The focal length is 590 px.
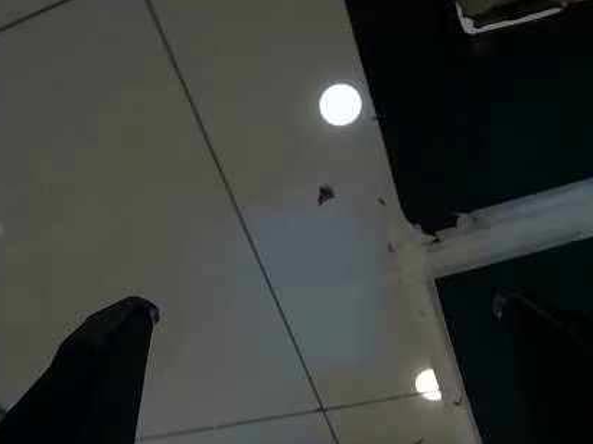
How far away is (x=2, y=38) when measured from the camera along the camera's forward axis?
0.58m

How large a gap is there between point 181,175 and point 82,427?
1.817ft

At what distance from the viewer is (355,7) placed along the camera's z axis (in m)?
0.51

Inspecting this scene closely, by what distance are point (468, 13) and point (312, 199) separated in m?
0.23

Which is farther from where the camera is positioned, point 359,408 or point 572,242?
point 359,408

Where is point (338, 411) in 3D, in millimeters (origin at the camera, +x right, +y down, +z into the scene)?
(53, 239, 730)

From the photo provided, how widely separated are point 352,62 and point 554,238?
247mm

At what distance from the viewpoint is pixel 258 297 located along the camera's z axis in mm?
665

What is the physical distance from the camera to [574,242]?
1.776 ft

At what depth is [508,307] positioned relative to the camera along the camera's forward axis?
0.361 feet

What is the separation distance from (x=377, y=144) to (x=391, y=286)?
15.6cm

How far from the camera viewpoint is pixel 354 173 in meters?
0.58

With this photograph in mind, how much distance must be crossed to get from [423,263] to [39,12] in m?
0.45

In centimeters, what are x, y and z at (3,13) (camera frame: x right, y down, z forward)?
(-28.6, -20.3, 57.0)

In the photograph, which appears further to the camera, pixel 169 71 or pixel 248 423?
pixel 248 423

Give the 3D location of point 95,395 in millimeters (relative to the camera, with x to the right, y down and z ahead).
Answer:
(-27, 23, 77)

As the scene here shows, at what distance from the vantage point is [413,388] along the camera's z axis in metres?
0.69

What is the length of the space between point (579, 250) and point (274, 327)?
333 mm

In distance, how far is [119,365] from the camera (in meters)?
0.09

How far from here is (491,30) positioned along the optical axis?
0.48m
